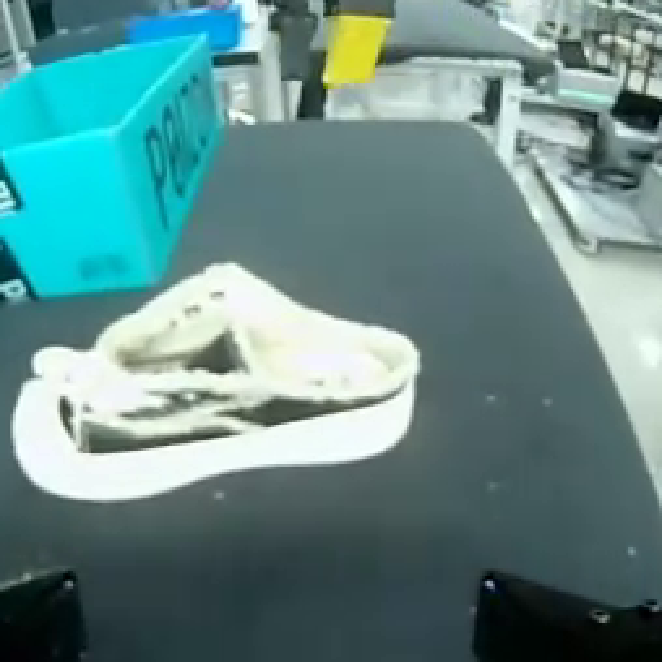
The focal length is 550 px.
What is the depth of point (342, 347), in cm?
35.8
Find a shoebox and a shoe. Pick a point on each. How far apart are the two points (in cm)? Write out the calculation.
Shoebox: pixel (61, 186), depth ≈ 40.9 cm
Shoe: pixel (222, 376), depth ≈ 27.6 cm
Difference in the image plane ≈ 22.1 cm
Depth difference = 40.9 - 27.6 = 13.3 cm
Straight-line distance = √(difference in the image plane² + depth difference²) = √(22.1² + 13.3²) = 25.8 cm
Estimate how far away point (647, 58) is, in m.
2.565
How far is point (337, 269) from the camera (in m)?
0.483
